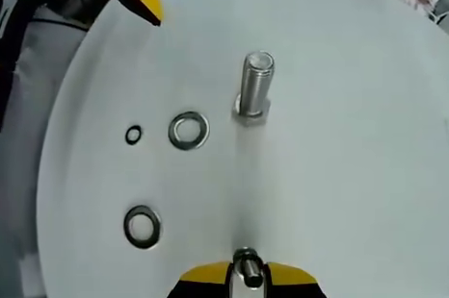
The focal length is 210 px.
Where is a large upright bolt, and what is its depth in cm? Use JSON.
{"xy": [254, 84], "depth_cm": 11.9}
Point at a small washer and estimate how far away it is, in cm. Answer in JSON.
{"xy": [133, 135], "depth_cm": 16.3}
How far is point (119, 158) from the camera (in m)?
0.159
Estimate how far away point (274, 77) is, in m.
0.180
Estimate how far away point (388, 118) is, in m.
0.179
